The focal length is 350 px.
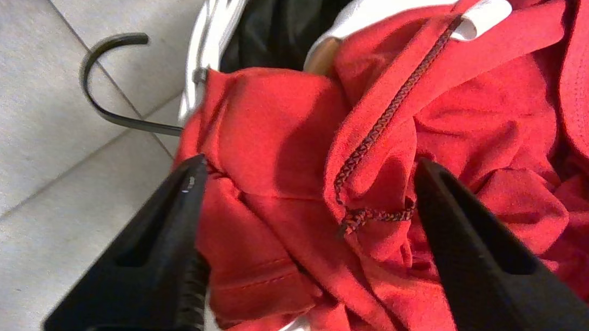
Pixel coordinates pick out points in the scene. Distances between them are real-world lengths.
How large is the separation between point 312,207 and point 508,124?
0.114 metres

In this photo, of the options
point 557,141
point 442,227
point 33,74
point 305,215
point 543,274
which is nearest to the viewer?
point 543,274

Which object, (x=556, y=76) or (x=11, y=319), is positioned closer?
(x=556, y=76)

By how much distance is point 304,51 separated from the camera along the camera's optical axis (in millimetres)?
219

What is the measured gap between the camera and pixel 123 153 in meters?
0.464

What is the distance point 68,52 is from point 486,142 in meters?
0.462

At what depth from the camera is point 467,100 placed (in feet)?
0.631

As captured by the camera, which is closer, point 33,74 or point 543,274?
point 543,274

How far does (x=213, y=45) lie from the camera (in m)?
0.178

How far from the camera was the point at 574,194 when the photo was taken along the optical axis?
176 mm

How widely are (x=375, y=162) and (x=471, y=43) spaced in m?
0.075

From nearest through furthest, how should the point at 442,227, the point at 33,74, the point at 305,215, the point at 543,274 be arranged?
the point at 543,274 → the point at 442,227 → the point at 305,215 → the point at 33,74

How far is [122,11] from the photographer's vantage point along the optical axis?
45.6 cm

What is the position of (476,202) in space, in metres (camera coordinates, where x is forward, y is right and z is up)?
(0.103, 0.052, -0.010)

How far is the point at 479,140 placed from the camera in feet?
0.614

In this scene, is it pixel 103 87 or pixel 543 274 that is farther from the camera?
pixel 103 87

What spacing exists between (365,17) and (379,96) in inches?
2.90

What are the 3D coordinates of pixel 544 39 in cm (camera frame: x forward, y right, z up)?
(18.7, 12.6, 6.3)

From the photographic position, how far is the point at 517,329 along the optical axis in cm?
6.8

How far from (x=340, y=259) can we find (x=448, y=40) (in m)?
0.106

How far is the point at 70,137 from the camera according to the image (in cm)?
43.7

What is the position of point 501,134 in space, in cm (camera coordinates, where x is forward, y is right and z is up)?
(18.6, 10.5, 1.6)

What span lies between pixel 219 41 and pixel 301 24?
0.212 ft
